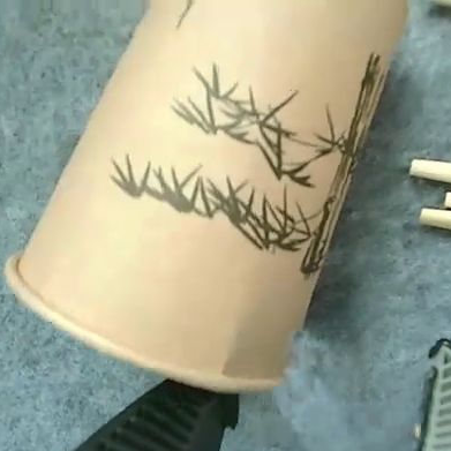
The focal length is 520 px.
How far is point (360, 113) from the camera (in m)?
0.110
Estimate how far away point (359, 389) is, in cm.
15.7
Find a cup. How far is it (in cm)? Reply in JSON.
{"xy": [222, 185], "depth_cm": 10.0}
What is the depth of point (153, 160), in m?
0.101
